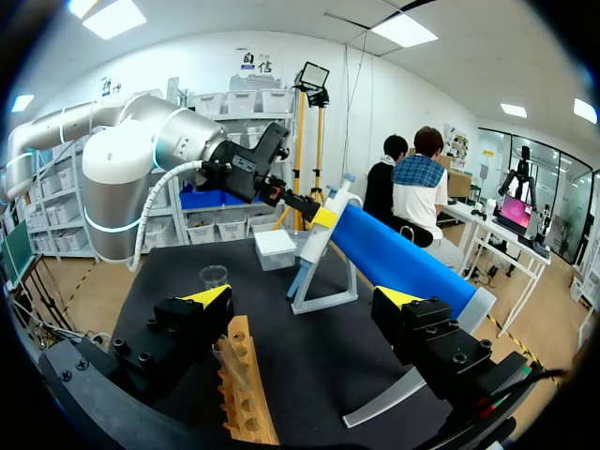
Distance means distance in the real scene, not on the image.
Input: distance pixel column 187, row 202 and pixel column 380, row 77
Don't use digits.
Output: Three hundred three centimetres.
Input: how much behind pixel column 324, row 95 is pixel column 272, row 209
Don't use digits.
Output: Sixty-eight centimetres.
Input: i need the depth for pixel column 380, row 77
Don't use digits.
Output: Two hundred twenty-five centimetres.
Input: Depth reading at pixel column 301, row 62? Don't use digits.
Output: One hundred eighty-eight centimetres.
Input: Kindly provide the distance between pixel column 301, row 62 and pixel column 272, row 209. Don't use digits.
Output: One hundred ninety-one centimetres.
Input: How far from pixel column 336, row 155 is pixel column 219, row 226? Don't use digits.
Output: One hundred sixty-nine centimetres.
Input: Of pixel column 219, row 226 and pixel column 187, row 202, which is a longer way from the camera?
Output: Pixel column 219, row 226.
